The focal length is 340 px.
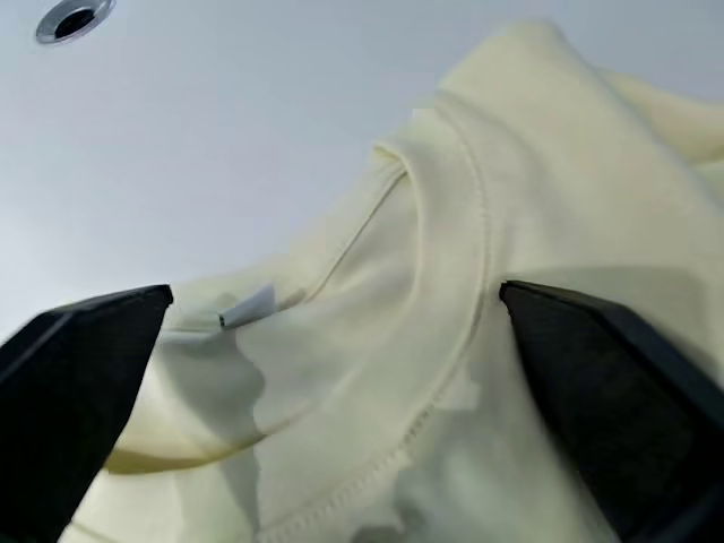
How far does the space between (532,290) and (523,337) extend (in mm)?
12

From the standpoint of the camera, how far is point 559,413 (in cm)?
7.2

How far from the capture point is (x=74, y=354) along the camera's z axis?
64mm

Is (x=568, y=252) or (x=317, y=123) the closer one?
(x=568, y=252)

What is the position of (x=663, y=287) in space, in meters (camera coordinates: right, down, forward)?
(0.078, 0.000, 0.088)

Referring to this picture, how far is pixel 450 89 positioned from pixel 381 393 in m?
0.115

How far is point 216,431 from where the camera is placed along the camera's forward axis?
9.3 cm

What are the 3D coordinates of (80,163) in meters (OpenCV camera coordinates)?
(-0.147, -0.064, 0.179)

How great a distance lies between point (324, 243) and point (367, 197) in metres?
0.022

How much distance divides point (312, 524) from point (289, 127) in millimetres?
154

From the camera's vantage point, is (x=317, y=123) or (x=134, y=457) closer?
(x=134, y=457)

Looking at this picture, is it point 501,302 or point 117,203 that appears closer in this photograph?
point 501,302

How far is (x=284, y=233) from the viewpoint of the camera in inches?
5.30

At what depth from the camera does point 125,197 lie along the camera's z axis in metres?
0.161

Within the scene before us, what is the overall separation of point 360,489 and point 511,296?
0.059 m

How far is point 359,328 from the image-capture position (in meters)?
0.103

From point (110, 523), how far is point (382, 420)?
0.074 m

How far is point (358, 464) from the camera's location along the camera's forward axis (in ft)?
0.269

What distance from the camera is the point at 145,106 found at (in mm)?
189

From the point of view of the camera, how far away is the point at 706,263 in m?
0.085

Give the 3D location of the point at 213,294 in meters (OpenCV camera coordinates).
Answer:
(-0.050, 0.003, 0.115)
